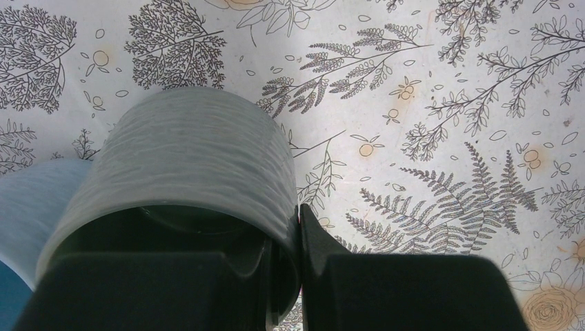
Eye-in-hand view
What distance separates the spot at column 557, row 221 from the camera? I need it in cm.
approximately 20.0cm
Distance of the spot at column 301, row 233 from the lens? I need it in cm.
approximately 11.1cm
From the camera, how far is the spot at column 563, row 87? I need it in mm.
approximately 177mm
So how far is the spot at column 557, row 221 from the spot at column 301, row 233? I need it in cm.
approximately 19.8cm
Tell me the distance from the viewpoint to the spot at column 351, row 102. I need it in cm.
approximately 18.1cm
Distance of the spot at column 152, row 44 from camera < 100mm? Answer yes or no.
no
